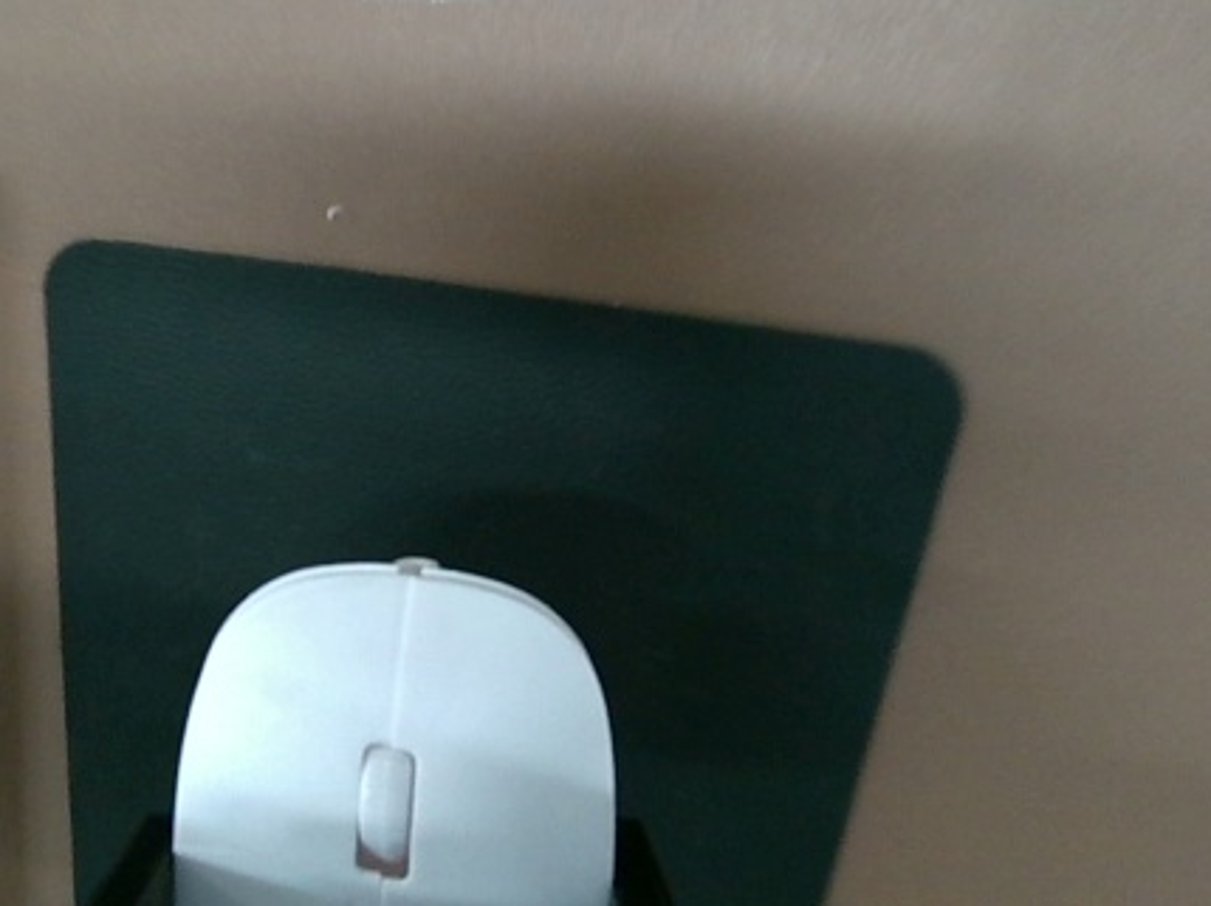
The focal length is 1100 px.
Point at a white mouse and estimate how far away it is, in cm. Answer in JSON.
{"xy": [396, 757], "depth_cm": 13.5}
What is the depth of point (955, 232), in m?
0.171
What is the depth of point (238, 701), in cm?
13.7
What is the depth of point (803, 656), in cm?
19.9
